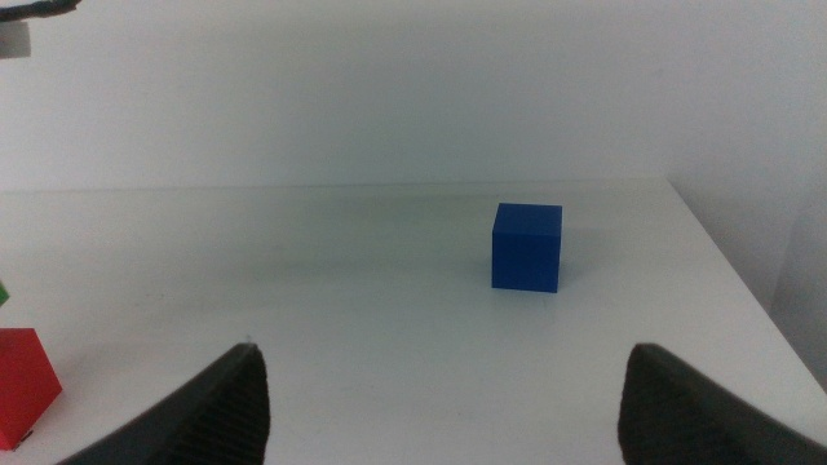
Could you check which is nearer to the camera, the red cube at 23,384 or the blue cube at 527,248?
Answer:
the red cube
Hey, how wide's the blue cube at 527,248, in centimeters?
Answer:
4.9 centimeters
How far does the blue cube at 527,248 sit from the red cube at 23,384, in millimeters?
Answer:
332 millimeters
